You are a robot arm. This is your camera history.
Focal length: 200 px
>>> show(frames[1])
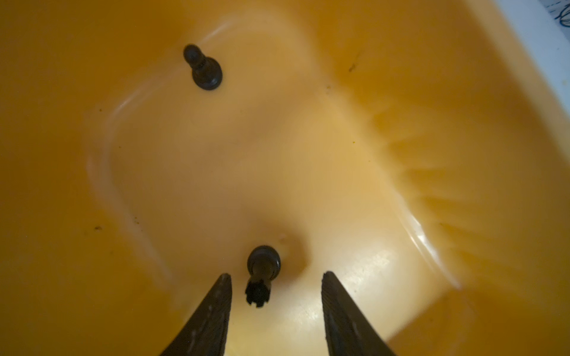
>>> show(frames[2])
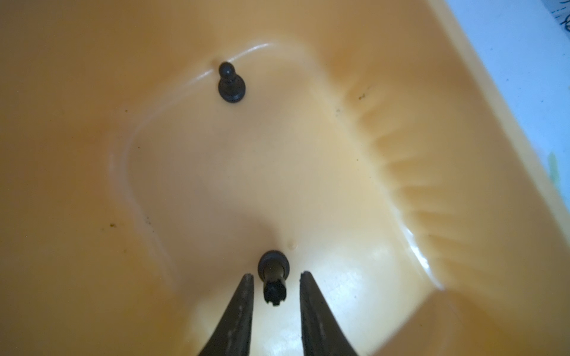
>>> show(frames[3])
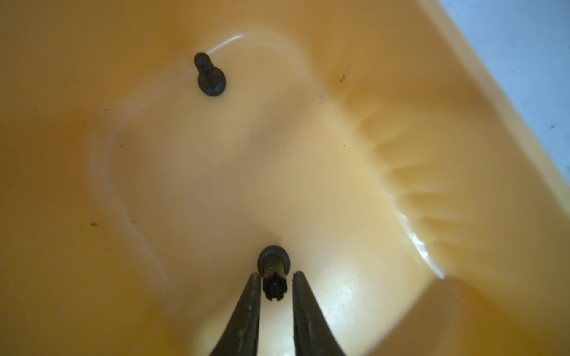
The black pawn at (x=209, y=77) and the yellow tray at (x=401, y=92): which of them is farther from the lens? The black pawn.
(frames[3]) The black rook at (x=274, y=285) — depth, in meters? 0.09 meters.
